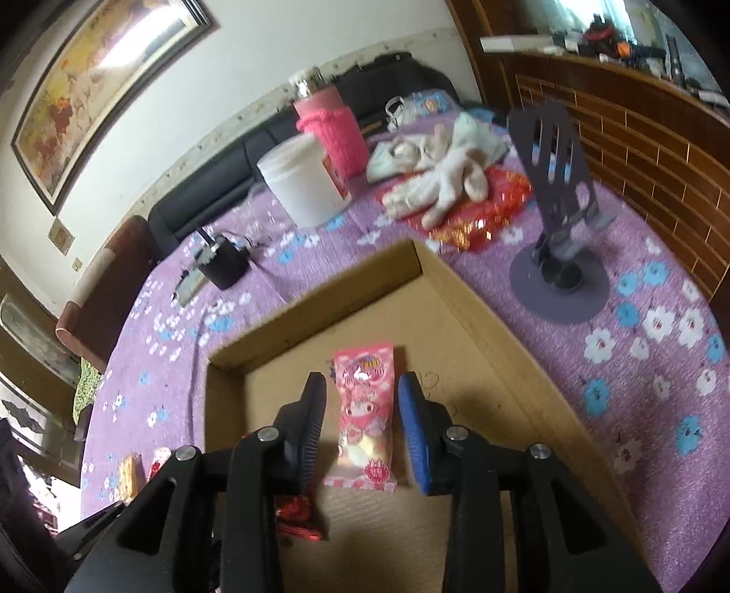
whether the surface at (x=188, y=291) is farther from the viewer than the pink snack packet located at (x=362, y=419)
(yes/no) Yes.
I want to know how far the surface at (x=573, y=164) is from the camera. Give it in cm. Measured from the camera, the surface at (x=573, y=164) is 11.3cm away.
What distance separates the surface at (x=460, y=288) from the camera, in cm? The surface at (x=460, y=288) has a depth from the camera of 16.7cm.
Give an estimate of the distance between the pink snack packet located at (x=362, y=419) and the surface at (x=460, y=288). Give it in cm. The distance separating the pink snack packet located at (x=362, y=419) and the surface at (x=460, y=288) is roughly 9.8cm.
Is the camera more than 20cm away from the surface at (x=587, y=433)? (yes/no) No.
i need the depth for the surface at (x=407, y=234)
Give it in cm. From where the picture was taken, the surface at (x=407, y=234) is about 26.6cm away.
